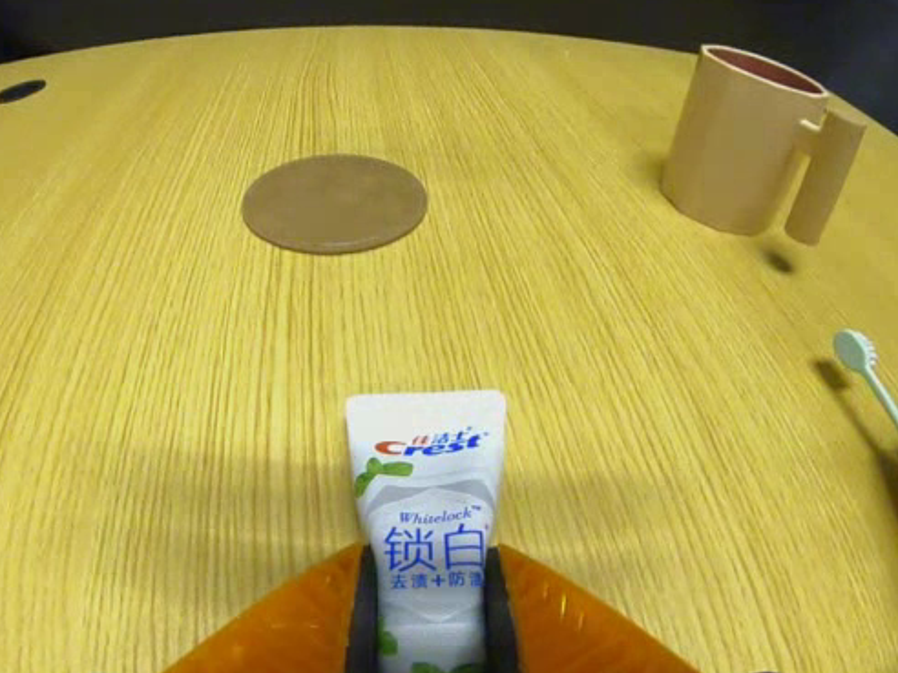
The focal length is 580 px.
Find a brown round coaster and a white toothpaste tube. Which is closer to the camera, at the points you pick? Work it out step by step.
Brown round coaster: pixel (333, 203), depth ≈ 28.4 cm
White toothpaste tube: pixel (429, 434), depth ≈ 12.9 cm
Comparison: 12.9 < 28.4
Answer: white toothpaste tube
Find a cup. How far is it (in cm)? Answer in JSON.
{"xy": [762, 124], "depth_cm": 24.3}
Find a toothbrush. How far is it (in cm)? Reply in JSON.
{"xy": [851, 343], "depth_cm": 21.4}
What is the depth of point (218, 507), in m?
0.16
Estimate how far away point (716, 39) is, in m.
0.57
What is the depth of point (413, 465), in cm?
12.7
